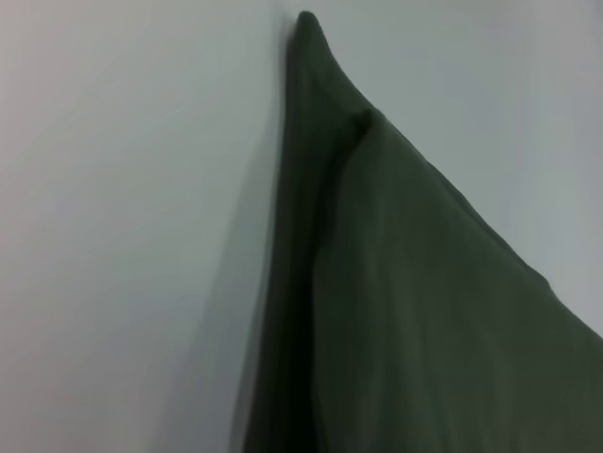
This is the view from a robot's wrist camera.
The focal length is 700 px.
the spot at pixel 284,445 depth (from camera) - 20.2cm
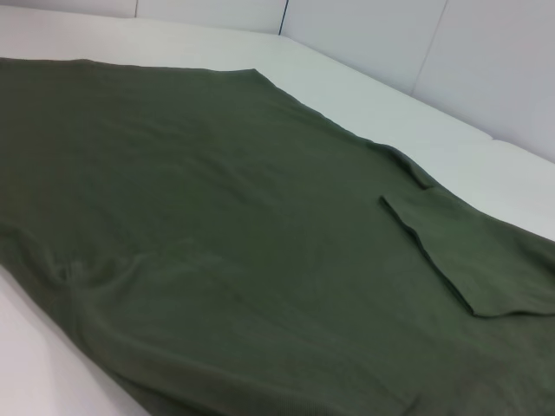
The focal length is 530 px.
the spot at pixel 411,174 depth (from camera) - 62.0cm
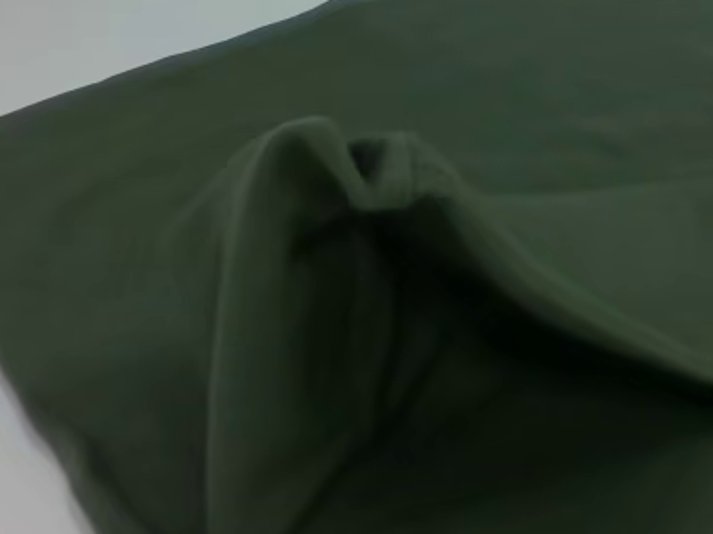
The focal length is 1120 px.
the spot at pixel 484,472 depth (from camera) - 27.6cm
